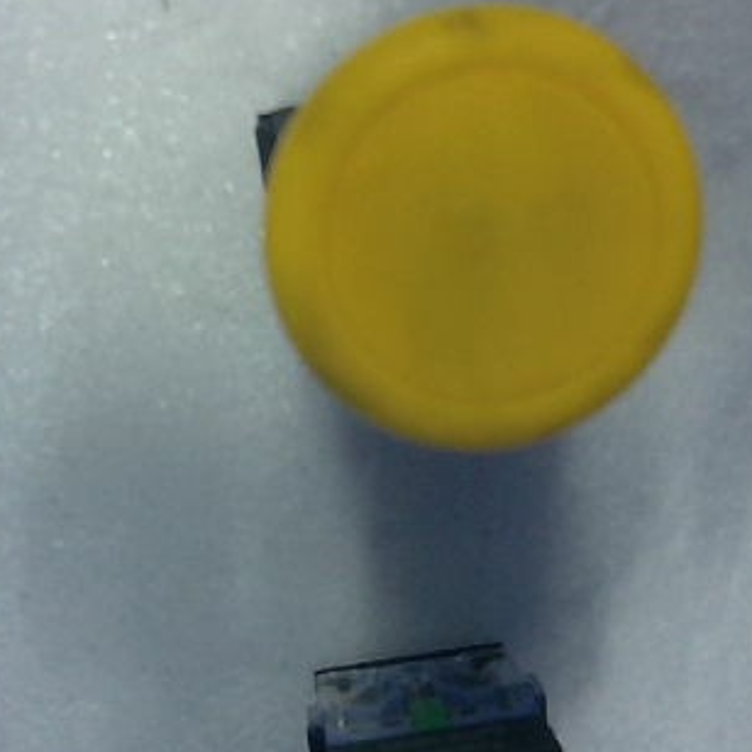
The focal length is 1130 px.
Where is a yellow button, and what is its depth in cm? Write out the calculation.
Pixel: (482, 220)
Endpoints: (327, 381), (640, 69)
Apparent size = √((640 - 327)² + (381 - 69)²) = 442 px
Physical size ≈ 3.7 cm
Depth = focal length · physical size / apparent size = 1130 · 3.7 / 442 = 9.5 cm
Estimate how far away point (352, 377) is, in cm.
9.7
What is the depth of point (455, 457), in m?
0.180
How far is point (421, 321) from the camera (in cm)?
9.5
